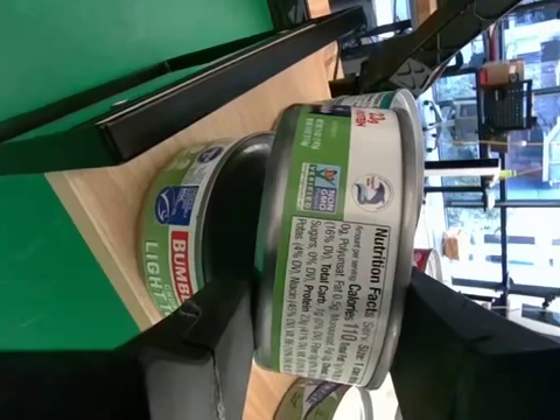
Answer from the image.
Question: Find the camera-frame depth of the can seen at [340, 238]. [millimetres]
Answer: 85

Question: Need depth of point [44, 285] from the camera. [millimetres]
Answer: 252

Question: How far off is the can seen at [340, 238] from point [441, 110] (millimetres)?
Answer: 3949

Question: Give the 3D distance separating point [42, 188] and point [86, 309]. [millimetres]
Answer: 92

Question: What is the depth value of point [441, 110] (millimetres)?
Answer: 3593

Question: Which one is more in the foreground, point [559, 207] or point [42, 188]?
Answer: point [42, 188]

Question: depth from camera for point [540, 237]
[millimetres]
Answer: 3849

